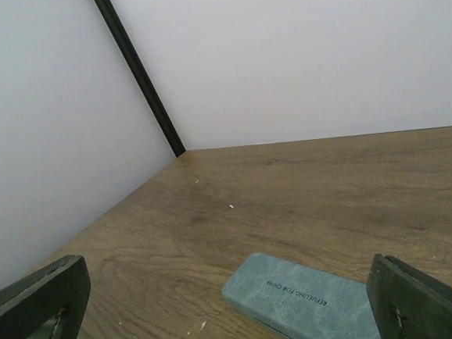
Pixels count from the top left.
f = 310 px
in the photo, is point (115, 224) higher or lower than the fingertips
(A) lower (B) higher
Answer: B
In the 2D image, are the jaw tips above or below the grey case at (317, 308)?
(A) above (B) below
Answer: A
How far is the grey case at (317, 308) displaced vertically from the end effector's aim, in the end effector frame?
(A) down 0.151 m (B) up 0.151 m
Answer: A
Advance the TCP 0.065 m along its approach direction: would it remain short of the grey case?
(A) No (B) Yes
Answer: B
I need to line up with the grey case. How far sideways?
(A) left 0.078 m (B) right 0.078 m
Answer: B
